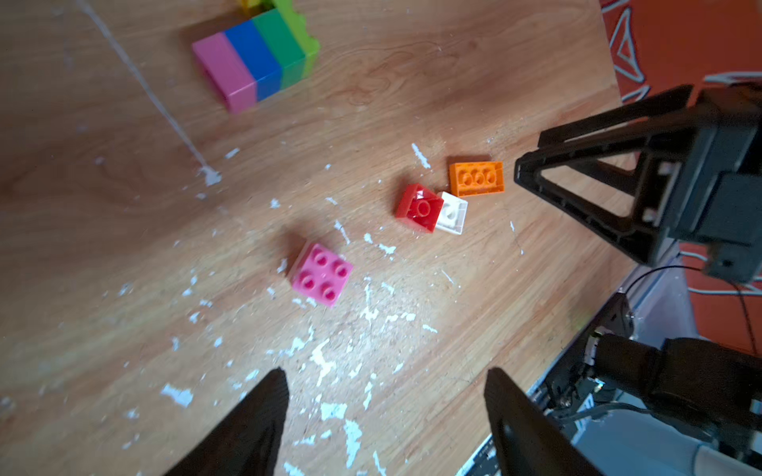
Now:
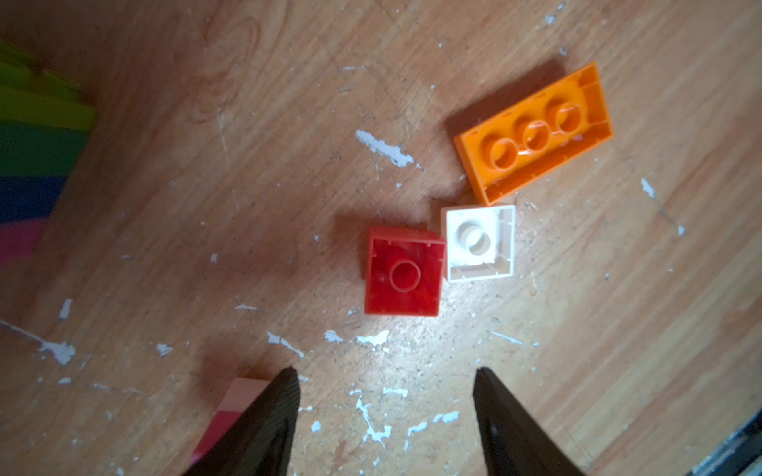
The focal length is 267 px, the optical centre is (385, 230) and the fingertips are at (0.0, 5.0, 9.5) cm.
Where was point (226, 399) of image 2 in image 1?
[300, 252]
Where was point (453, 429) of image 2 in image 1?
[409, 327]
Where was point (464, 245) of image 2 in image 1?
[444, 213]
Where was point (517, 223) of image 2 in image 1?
[463, 217]
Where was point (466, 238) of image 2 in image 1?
[445, 210]
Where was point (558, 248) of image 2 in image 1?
[477, 238]
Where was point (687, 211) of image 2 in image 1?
[524, 244]
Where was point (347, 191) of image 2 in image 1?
[400, 166]
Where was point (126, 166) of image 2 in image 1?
[308, 102]
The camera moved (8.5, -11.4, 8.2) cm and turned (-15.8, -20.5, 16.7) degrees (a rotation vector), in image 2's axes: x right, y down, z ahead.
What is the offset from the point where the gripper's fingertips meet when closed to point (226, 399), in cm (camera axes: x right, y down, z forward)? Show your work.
Same point in image 1: (300, 252)
Lens distortion: small
Without the rotation = (300, 252) rotated by (15.8, 20.5, -16.7) degrees = (396, 188)
Disparity in y = 188 - 399 = -211 px
Pixels from centre = 188 - 230 = -42 px
Depth = (focal length * move down - pixels from centre * move ahead) / disparity = (267 * (-11.4) - (-42) * 8.2) / (-211) = (-3043.8 - (-344.4)) / (-211) = -2699.4 / (-211) = 12.8 cm
Right of the camera ≈ -7.6 cm
Down from the camera ≈ 7.6 cm
Offset = (right, down, depth) - fingertips = (-7.6, 7.6, 12.8) - (0.0, 5.0, 9.5) = (-7.6, 2.6, 3.3) cm
Between the fingers? no
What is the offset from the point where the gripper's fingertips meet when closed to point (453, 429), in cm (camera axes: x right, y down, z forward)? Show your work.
Same point in image 1: (409, 327)
Lens distortion: small
Without the rotation = (409, 327) rotated by (15.8, 20.5, -16.7) degrees = (527, 230)
Disparity in y = 230 - 429 = -199 px
Pixels from centre = 230 - 230 = 0 px
Depth = (focal length * move down - pixels from centre * move ahead) / disparity = (267 * (-11.4) - 0 * 8.2) / (-199) = (-3043.8 - 0) / (-199) = -3043.8 / (-199) = 15.3 cm
Right of the camera ≈ 3.9 cm
Down from the camera ≈ 10.7 cm
Offset = (right, down, depth) - fingertips = (3.9, 10.7, 15.3) - (0.0, 5.0, 9.5) = (3.9, 5.7, 5.8) cm
Between the fingers? no
